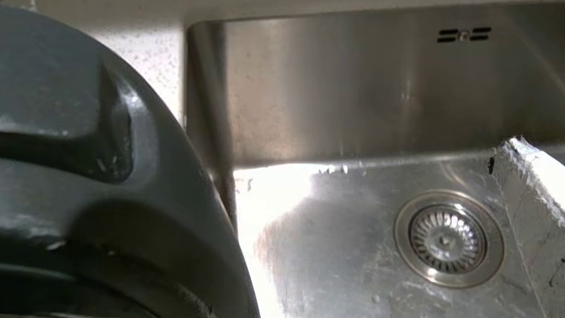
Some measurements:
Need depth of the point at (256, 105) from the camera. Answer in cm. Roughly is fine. 49
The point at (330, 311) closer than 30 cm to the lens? no
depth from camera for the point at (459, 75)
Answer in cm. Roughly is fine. 49
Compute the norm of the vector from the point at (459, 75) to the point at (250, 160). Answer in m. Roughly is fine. 0.23
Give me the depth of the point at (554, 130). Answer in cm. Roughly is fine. 58
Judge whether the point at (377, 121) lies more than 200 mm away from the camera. yes
